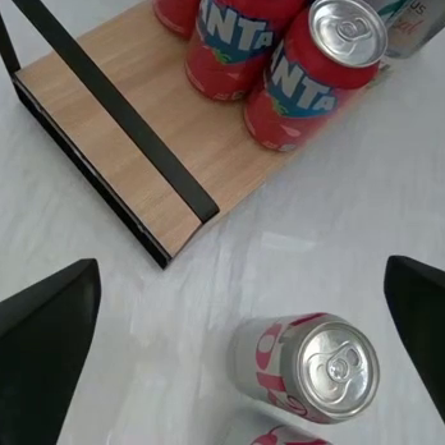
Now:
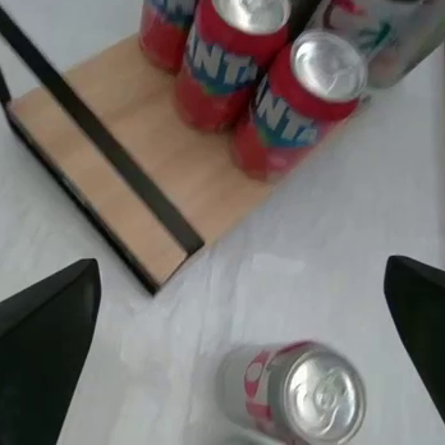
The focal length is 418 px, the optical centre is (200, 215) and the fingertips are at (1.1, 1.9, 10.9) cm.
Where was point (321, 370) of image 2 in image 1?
[335, 341]
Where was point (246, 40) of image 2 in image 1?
[261, 3]
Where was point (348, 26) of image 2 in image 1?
out of view
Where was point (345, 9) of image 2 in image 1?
out of view
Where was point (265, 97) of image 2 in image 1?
[280, 65]
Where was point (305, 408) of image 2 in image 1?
[318, 379]
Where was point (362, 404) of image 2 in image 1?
[375, 375]
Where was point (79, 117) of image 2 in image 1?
[92, 85]
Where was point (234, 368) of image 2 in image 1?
[245, 341]
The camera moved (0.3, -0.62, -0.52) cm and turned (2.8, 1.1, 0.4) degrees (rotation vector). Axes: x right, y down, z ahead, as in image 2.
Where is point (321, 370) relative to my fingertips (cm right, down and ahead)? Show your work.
In image 1: (335, 341)
Lens distortion: small
With the camera's turn undone = (335, 341) rotated by (-2.8, -1.1, -0.4) degrees = (329, 362)
Disparity in x = 329 - 321 = 8 px, too small to triangulate
Estimated depth ≈ 25.4 cm
Right of the camera = (x - centre x) · depth / focal length = (321 - 200) · 25.4 / 418 = 7.4 cm
Down from the camera = (y - centre y) · depth / focal length = (370 - 215) · 25.4 / 418 = 9.4 cm
From the fingertips = (right, down, depth) - fingertips = (7.4, 9.4, 25.4) - (1.1, 1.9, 10.9) = (6.3, 7.5, 14.5) cm
If I closed now, would that point be between the fingertips? no
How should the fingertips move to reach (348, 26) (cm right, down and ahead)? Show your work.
In image 1: out of view, so can't triangulate
Estimated depth ≈ 29.2 cm
Right of the camera ≈ 10.4 cm
Down from the camera ≈ -13.4 cm
From the fingertips = (right, down, depth) - fingertips = (10.4, -13.4, 29.2) - (1.1, 1.9, 10.9) = (9.3, -15.3, 18.3) cm
If I closed now, would that point be between the fingertips? no
